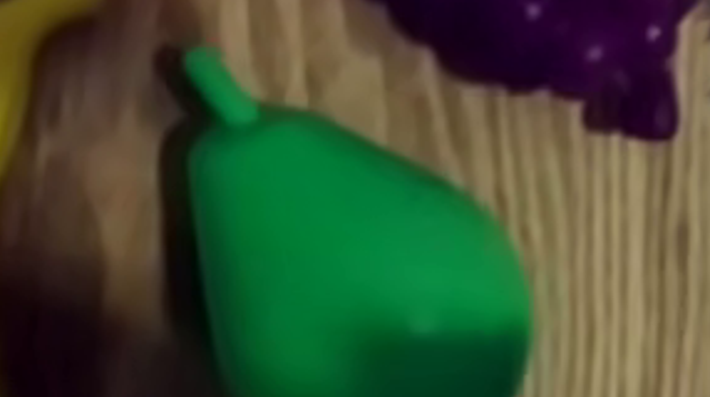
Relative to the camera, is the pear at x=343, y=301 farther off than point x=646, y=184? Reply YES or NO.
NO.
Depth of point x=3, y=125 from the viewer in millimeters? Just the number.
184
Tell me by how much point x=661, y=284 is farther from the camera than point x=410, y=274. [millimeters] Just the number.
84
